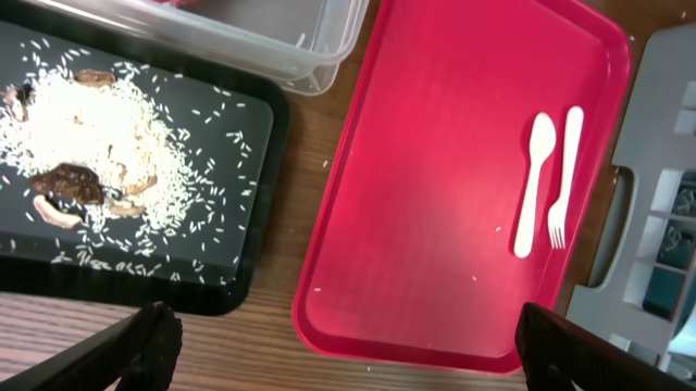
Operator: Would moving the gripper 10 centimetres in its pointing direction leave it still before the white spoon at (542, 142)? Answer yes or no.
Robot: Yes
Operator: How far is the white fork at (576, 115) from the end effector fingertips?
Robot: About 15.9 inches
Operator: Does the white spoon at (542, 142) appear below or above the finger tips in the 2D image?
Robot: Above
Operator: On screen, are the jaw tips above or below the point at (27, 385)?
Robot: Above
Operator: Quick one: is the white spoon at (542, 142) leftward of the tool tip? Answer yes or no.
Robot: No
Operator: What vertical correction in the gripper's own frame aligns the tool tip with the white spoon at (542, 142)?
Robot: Down by 1.6 inches
